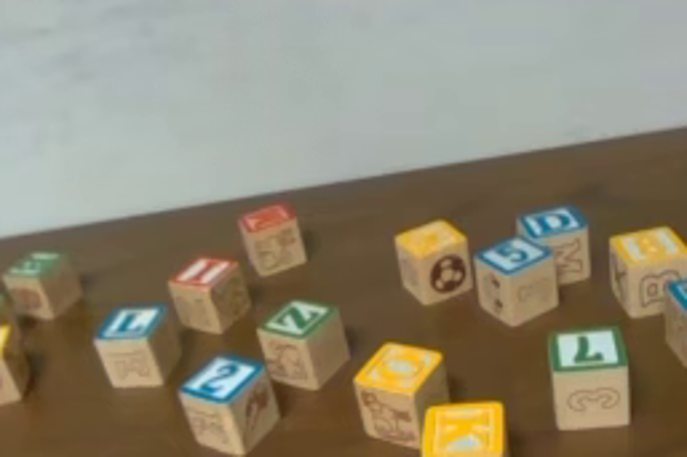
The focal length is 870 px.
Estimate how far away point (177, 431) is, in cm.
41.0
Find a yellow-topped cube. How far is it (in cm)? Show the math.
Position in the image: (402, 378)
Opposite edges: (371, 434), (424, 351)
Apparent span = √((424 − 371)² + (434 − 351)²) = 98 px
Actual span ≈ 4.3 cm
Distance = focal length × actual span / apparent span = 870 × 4.3 / 98 = 38.2 cm
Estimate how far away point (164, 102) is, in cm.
59.6
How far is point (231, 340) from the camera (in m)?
0.469
